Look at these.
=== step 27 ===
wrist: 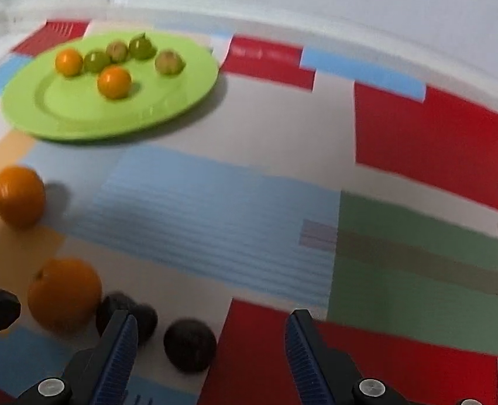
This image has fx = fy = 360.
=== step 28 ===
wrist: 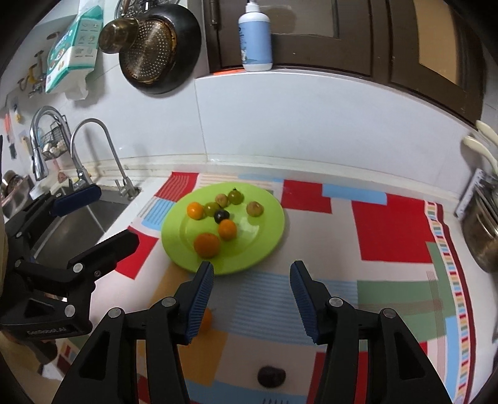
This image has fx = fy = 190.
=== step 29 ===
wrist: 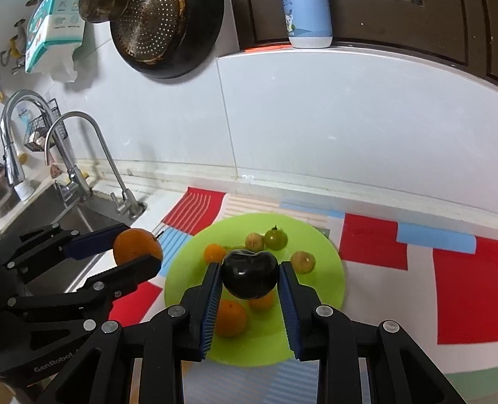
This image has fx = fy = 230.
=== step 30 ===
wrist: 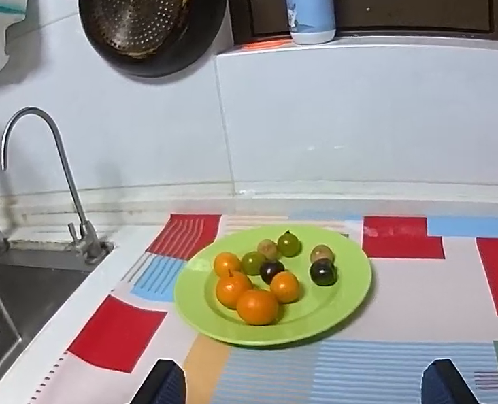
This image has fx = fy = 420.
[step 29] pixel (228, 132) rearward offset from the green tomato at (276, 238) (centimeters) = 5.3
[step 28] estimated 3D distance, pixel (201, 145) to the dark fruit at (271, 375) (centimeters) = 45.0
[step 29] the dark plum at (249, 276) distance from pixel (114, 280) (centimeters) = 8.0
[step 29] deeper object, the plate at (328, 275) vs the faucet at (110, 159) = faucet
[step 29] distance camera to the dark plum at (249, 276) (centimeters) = 10.6
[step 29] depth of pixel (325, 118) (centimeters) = 26.7
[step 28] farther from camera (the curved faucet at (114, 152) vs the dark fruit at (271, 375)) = curved faucet
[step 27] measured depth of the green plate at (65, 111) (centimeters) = 29.1
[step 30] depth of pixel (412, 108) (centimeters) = 48.5
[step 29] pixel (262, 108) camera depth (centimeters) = 29.7
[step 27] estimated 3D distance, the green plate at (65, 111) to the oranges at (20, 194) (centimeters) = 13.2
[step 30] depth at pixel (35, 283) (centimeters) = 59.2
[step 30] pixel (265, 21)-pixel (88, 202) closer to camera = pixel (265, 21)
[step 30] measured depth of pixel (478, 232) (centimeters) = 48.4
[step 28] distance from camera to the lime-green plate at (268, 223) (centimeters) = 32.1
